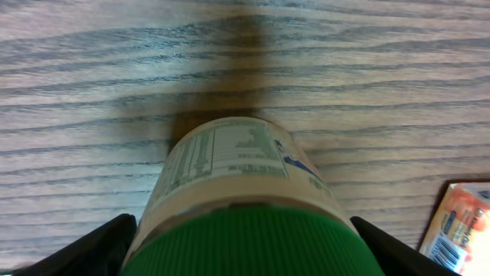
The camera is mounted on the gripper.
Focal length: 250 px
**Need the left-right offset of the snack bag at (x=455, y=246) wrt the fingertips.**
108 mm to the right.

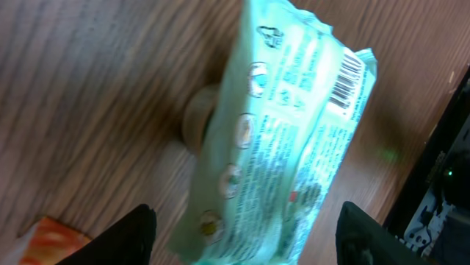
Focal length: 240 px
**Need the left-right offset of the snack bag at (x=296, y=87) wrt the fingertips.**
26 mm to the right.

